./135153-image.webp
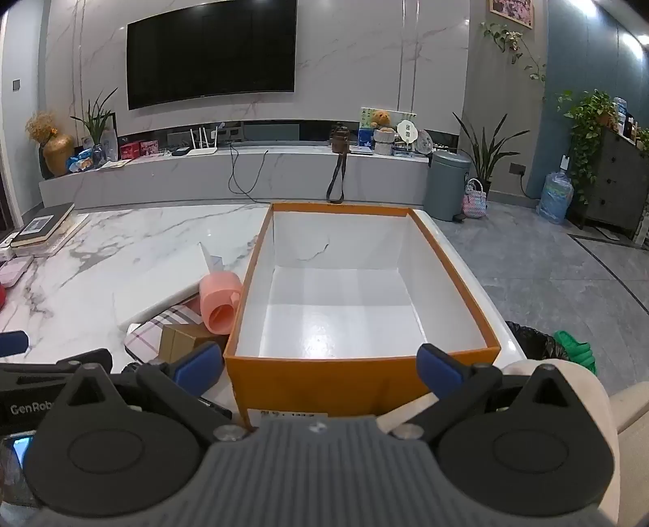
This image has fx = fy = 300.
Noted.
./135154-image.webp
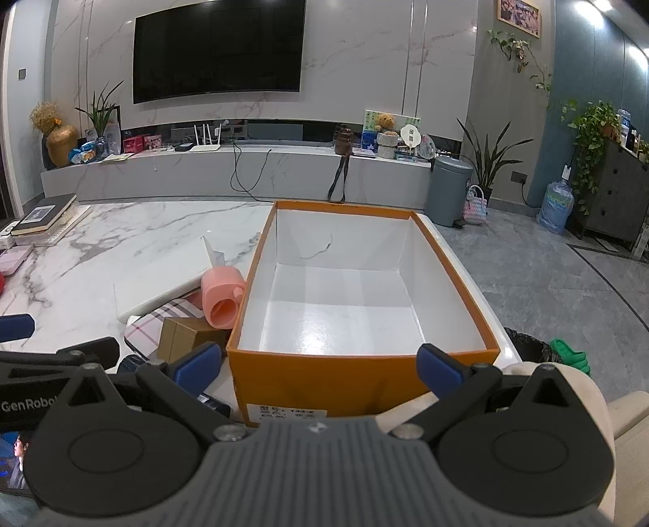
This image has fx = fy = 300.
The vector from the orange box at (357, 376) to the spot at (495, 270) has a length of 146 cm.
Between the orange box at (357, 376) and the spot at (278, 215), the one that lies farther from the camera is the spot at (278, 215).
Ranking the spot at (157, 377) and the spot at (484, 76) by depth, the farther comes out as the spot at (484, 76).
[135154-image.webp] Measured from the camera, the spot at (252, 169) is 181 cm away.
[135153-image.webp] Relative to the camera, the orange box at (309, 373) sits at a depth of 21 cm.
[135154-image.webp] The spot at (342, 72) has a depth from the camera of 167 cm.
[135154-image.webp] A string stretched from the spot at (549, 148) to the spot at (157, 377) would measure 283 cm.
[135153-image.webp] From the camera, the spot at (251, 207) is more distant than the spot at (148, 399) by 66 cm.
